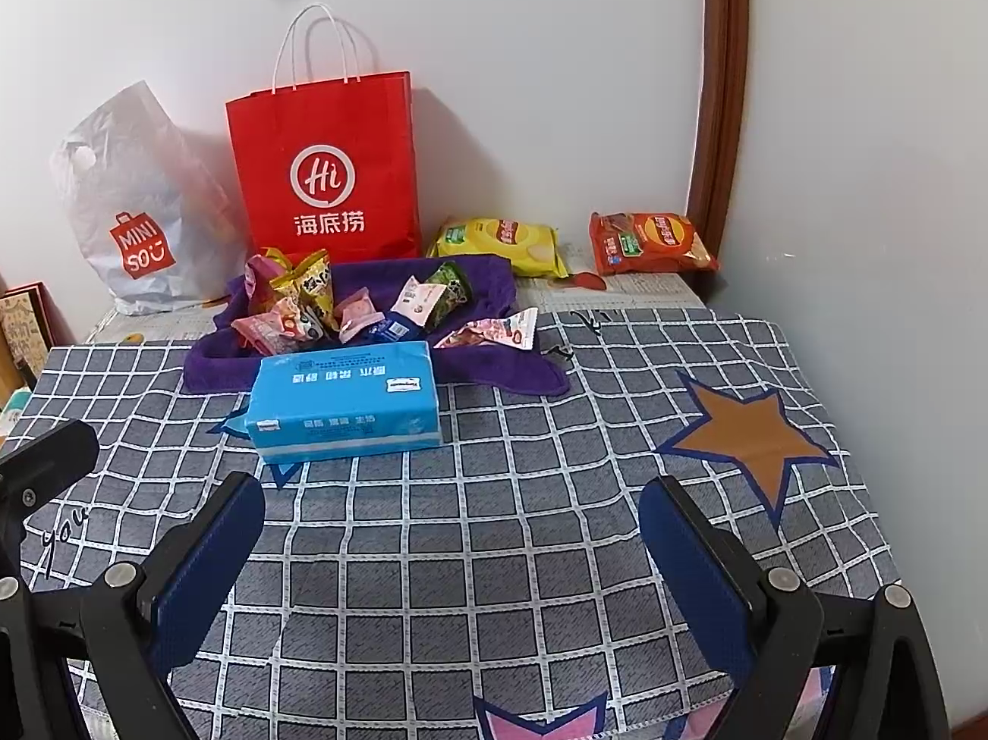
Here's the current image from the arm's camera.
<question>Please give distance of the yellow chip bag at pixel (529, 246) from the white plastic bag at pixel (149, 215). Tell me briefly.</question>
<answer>Somewhere around 51.7 cm.</answer>
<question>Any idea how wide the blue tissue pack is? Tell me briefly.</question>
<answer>Looks like 9.2 cm.</answer>
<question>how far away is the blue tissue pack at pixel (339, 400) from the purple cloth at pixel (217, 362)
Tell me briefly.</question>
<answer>About 17.0 cm, straight-line.</answer>
